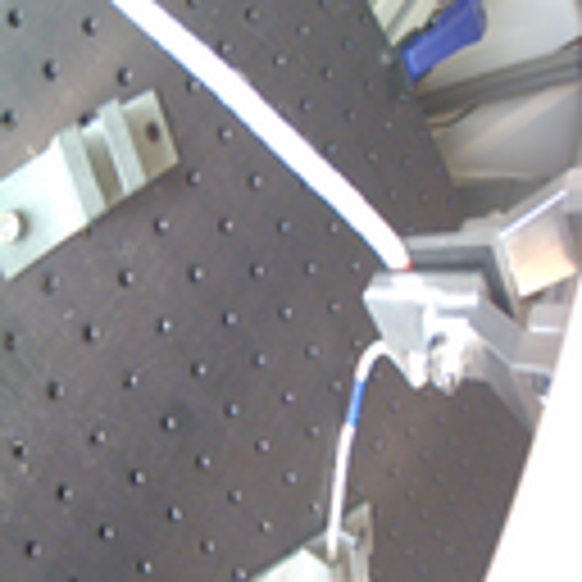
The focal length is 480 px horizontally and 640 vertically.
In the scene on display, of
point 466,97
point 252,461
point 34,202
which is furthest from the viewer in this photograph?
point 466,97

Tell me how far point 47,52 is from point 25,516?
0.499ft

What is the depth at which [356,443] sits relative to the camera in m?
0.297

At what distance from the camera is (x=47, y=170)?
0.185 meters

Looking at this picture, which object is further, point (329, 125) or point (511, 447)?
point (511, 447)

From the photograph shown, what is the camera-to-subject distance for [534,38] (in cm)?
84.0

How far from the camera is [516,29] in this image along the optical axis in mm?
846

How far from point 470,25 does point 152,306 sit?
251 millimetres

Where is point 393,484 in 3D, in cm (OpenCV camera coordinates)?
(7.2, 9.8, 31.9)

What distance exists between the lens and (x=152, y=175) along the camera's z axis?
8.41 inches

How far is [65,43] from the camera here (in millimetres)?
189

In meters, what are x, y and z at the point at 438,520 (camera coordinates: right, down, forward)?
(0.118, 0.132, 0.351)

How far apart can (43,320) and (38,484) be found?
0.177 ft

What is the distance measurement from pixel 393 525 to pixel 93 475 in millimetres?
210

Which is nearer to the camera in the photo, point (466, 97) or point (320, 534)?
point (320, 534)

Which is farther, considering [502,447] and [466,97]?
[466,97]

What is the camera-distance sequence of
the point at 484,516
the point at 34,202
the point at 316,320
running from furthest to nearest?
the point at 484,516 > the point at 316,320 > the point at 34,202

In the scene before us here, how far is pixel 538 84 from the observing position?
0.823 meters

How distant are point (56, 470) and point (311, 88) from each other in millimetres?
202

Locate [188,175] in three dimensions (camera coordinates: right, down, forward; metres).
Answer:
(-0.049, -0.044, 0.230)

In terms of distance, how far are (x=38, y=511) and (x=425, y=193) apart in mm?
282

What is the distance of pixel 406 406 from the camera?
323 millimetres

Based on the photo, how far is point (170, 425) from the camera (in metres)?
0.224
